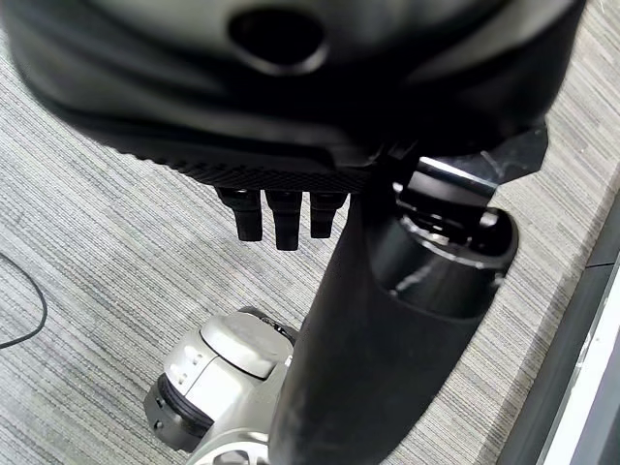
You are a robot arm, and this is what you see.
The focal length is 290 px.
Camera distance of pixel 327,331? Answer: The camera is 8.6 cm from pixel 327,331.
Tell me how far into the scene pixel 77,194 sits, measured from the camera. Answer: Roughly 50.4 cm from the viewpoint.
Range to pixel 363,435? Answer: Roughly 8.8 cm.
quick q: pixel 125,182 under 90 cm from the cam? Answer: yes
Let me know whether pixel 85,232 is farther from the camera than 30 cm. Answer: yes
